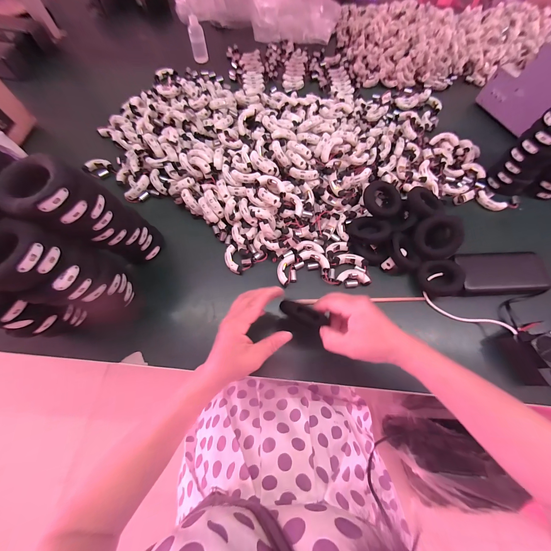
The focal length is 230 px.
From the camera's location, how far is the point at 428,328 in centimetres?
39.9

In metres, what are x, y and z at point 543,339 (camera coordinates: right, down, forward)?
(0.396, 0.095, 0.346)

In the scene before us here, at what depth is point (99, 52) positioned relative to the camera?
72.5cm

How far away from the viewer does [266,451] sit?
35.9 centimetres

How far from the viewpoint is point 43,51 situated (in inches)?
25.31

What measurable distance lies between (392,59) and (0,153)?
2.797ft

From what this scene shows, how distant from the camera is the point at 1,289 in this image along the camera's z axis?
238mm

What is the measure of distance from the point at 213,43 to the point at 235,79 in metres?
0.234

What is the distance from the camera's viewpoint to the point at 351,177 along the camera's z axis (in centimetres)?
43.7

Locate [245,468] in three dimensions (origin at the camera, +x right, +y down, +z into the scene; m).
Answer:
(-0.044, 0.287, 0.349)

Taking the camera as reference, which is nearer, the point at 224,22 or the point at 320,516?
the point at 320,516

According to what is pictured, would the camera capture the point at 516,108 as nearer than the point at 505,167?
No

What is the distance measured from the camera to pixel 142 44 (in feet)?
2.450

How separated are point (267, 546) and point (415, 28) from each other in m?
1.084

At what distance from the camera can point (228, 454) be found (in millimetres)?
382

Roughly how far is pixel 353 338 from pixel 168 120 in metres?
0.538

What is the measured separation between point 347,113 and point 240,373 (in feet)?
1.803

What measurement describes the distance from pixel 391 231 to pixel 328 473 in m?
0.398

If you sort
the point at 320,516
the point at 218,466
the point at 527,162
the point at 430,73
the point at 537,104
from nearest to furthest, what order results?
the point at 320,516
the point at 218,466
the point at 527,162
the point at 537,104
the point at 430,73

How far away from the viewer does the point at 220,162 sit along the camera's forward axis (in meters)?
0.446

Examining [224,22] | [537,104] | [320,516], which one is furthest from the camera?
[224,22]

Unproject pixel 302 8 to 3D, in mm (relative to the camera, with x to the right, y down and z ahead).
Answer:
(72, -706, 619)
